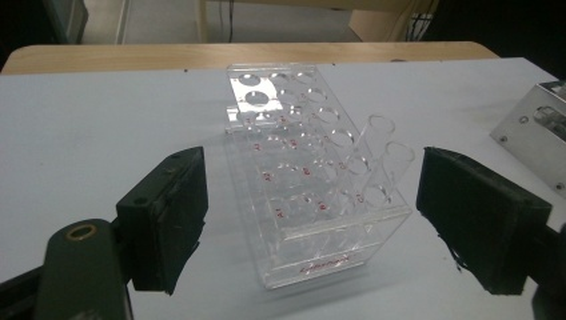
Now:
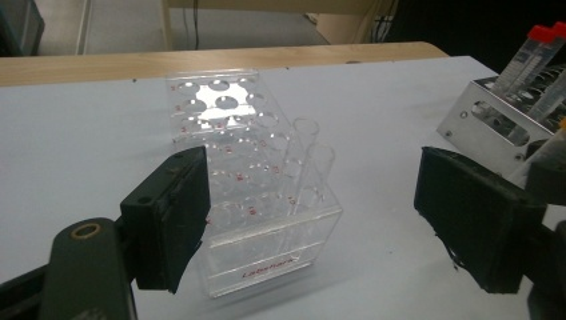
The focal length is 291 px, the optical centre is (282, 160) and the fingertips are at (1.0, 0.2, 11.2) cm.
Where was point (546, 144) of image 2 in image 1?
out of view
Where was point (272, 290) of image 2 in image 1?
[326, 286]
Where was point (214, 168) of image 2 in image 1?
[278, 161]
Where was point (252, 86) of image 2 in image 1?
[310, 80]
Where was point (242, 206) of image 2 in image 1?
[309, 200]
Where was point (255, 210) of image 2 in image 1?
[324, 205]
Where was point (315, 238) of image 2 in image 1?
[377, 237]
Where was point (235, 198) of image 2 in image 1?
[302, 192]
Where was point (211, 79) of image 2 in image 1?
[270, 72]
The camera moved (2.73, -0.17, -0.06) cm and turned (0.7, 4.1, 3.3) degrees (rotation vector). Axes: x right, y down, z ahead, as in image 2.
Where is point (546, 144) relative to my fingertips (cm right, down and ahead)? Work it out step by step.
In image 1: out of view, so can't triangulate
Depth by eye ≈ 16.7 cm
Right of the camera ≈ 15.3 cm
Down from the camera ≈ -0.9 cm
From the fingertips = (right, down, depth) − fingertips = (15.3, -0.9, 16.7) − (1.0, 0.2, 11.2) = (14.3, -1.1, 5.5) cm
Between the fingers? no
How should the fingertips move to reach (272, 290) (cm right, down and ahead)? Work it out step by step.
In image 1: (326, 286)
Lens distortion: small
With the camera's turn undone = (326, 286) rotated by (-0.7, -4.1, -3.3) degrees = (312, 287)
Parallax in x = 312 − 272 = 40 px
Pixels from centre = 312 − 282 = 30 px
Depth = (focal length × move right − pixels from centre × move ahead) / parallax = (291 × 2.73 − 30 × (-0.06)) / 40 = (794.43 − (-1.8)) / 40 = 796.23 / 40 = 19.9 cm
Right of the camera = (x − centre x) × depth / focal length = (272 − 282) × 19.9 / 291 = -0.7 cm
Down from the camera = (y − centre y) × depth / focal length = (290 − 160) × 19.9 / 291 = 8.9 cm
From the fingertips = (right, down, depth) − fingertips = (-0.7, 8.9, 19.9) − (1.0, 0.2, 11.2) = (-1.7, 8.7, 8.7) cm
Between the fingers? no
